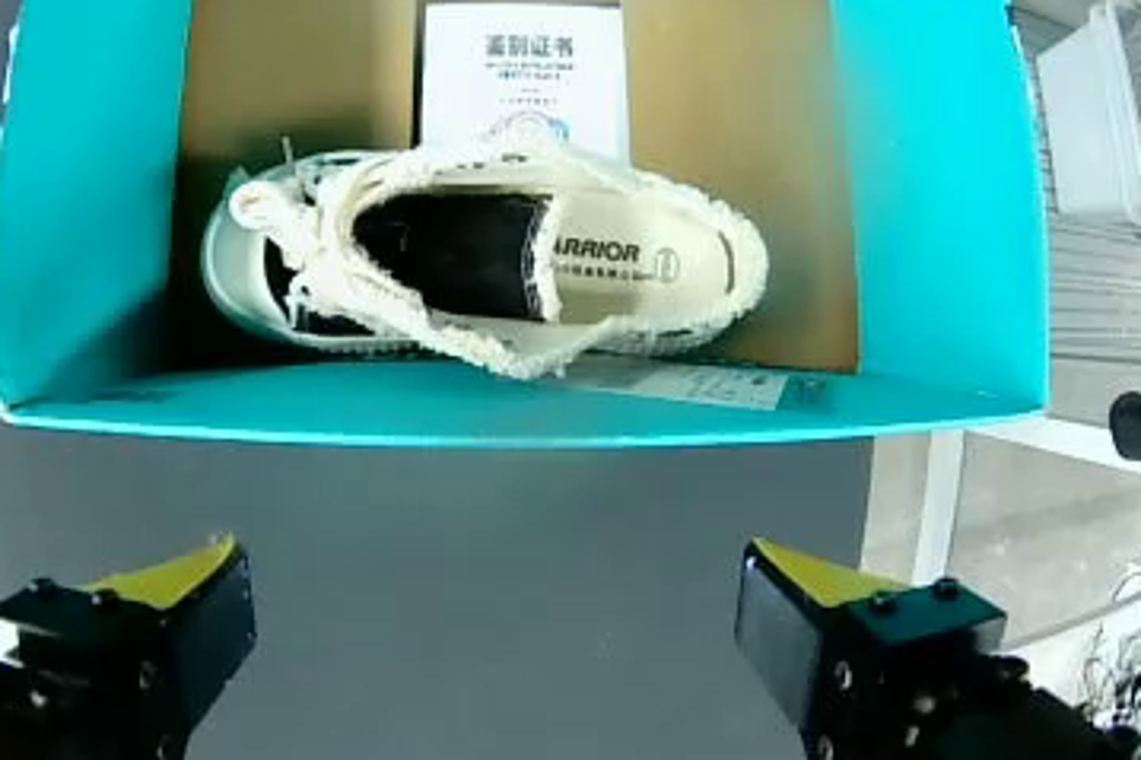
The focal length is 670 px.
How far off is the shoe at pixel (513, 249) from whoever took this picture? 274 millimeters
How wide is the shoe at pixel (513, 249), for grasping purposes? 90 millimeters
